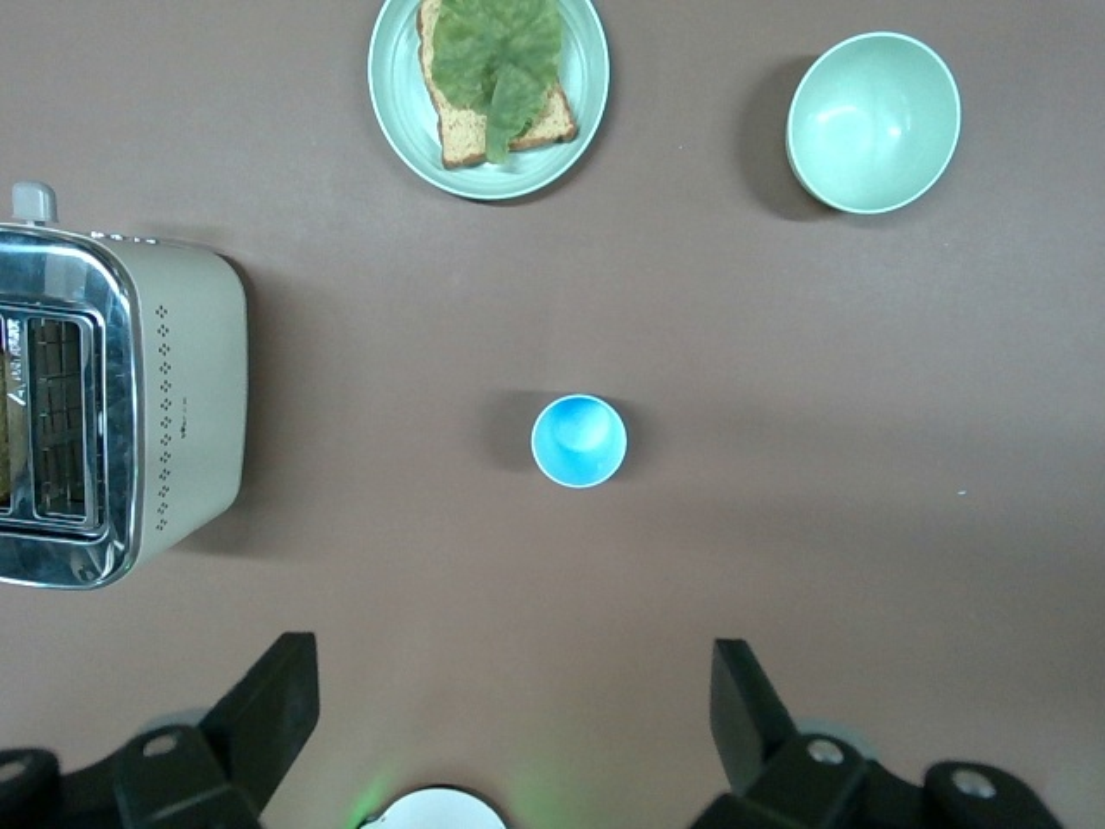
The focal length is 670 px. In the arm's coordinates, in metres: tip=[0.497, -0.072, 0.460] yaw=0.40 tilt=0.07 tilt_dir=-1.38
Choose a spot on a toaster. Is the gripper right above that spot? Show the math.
Toaster: pixel (121, 327)
Spot straight below the gripper: (553, 414)
Error right in the picture ≈ -0.283 m
Error up in the picture ≈ 0.086 m
Picture right, in the arm's axes = (cos(yaw), sin(yaw)) = (cos(0.40), sin(0.40)) = (0.921, 0.389)
Picture up, in the arm's axes = (-sin(yaw), cos(yaw)) = (-0.389, 0.921)
Move = error right × picture right + error up × picture up = -0.283 × (0.921, 0.389) + 0.086 × (-0.389, 0.921) = (-0.294, -0.031) m
Goal = tip + move = (0.497, -0.072) + (-0.294, -0.031) = (0.203, -0.103) m
Length of the move = √((-0.294)² + (-0.031)²) = 0.296 m
Lined up (within 0.02 m)? 0.296 ≥ 0.02, so no
